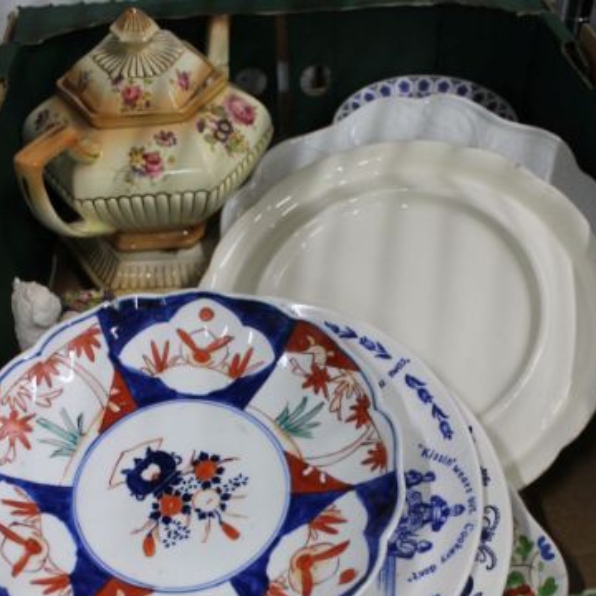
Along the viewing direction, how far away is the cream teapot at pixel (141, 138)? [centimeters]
93.7 cm
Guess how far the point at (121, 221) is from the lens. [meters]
0.961 m
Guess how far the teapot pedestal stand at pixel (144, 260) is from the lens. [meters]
1.020 m
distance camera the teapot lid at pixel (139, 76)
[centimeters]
93.3 cm
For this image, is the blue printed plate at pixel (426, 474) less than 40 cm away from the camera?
nope
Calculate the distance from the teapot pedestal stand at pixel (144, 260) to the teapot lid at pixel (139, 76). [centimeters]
16.0 cm
